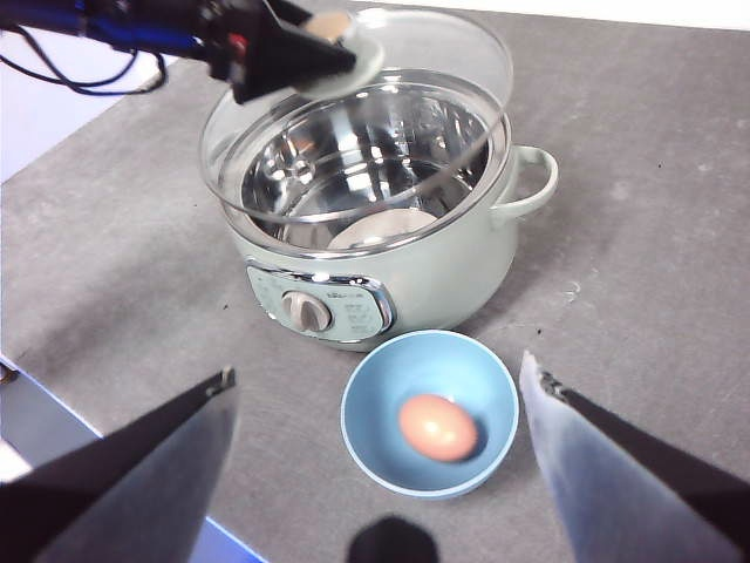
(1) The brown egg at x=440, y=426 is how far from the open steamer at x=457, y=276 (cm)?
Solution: 10.7 cm
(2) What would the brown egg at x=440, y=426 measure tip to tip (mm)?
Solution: 59 mm
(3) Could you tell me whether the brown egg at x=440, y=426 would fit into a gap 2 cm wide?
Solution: no
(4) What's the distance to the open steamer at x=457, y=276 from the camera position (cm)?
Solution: 38.5 cm
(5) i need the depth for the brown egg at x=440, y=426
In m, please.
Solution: 0.363 m
